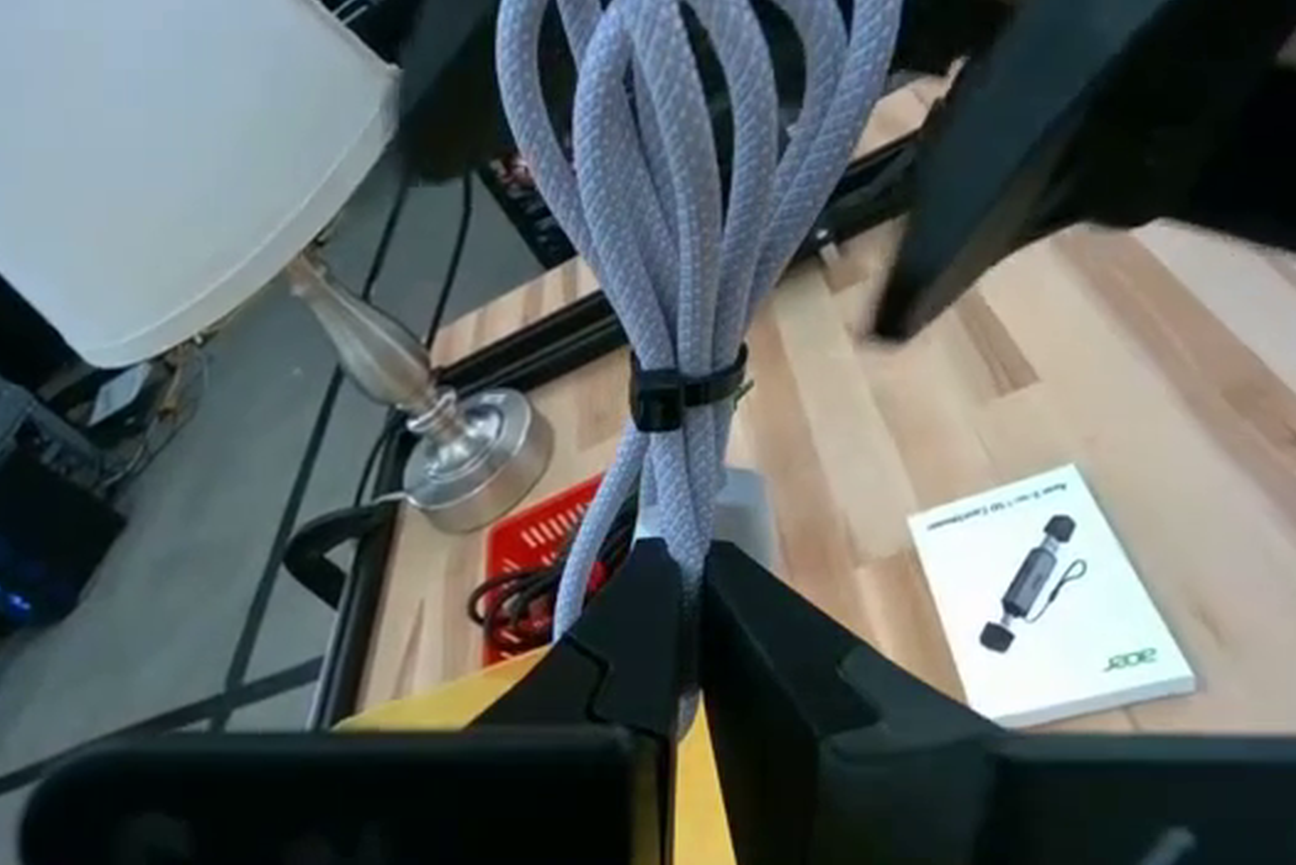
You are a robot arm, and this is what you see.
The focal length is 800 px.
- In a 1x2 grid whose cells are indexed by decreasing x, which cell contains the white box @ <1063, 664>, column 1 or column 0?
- column 0
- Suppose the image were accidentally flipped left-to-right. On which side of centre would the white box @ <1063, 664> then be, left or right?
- left
